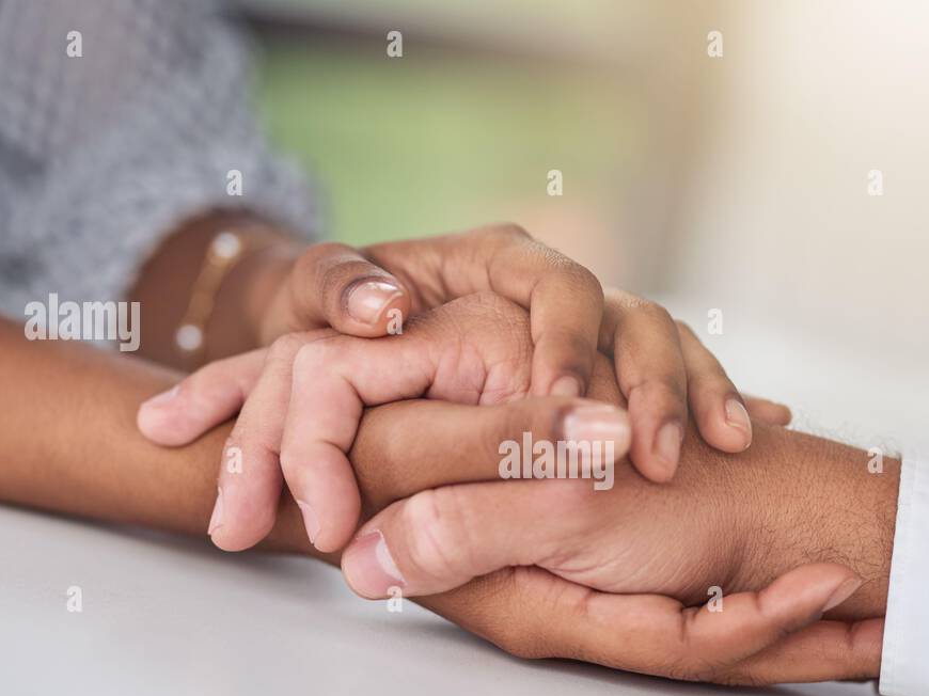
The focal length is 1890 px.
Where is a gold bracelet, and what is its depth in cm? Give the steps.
Pixel: (214, 281)
Endpoints: (179, 351), (251, 226)
Size in the image = √((251 − 179)² + (351 − 226)²) = 144 px
Real size ≈ 5.6 cm
Distance = focal length × real size / size in the image = 1890 × 5.6 / 144 = 73.5 cm
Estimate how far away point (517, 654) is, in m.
0.544
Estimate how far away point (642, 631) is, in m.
0.525
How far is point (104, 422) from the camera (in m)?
0.587
